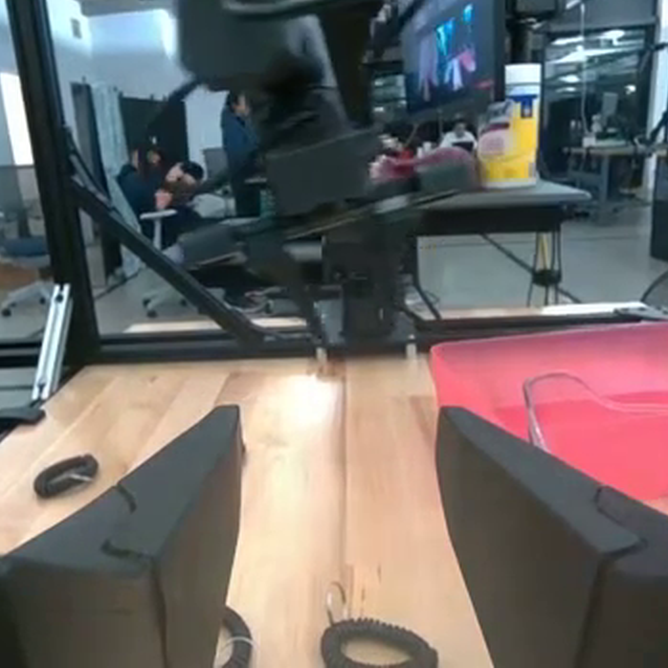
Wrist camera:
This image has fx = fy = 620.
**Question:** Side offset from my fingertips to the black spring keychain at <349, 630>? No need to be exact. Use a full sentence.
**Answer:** The off-center distance of the black spring keychain at <349, 630> from the gripper centerline is 2 cm to the right.

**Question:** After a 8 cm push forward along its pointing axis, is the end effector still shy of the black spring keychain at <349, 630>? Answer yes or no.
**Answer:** yes

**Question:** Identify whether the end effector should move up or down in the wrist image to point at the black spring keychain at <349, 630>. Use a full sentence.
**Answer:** The gripper, to aim squarely at the black spring keychain at <349, 630>, must move in the image down.

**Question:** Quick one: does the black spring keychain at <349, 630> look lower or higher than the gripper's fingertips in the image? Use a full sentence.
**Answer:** In the image, the black spring keychain at <349, 630> appears lower than the gripper's fingertips.

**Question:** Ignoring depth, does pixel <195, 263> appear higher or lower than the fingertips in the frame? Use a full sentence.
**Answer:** In the frame, pixel <195, 263> appears higher than the fingertips.

